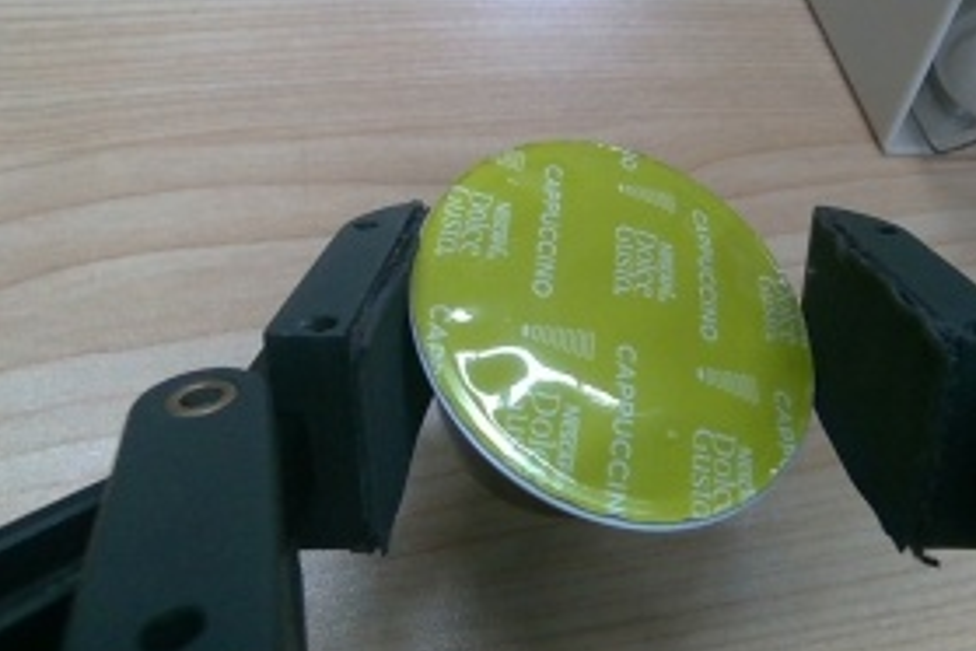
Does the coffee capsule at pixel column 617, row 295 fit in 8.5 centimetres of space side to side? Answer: Yes.
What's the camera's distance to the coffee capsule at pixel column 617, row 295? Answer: It's 82 millimetres away.
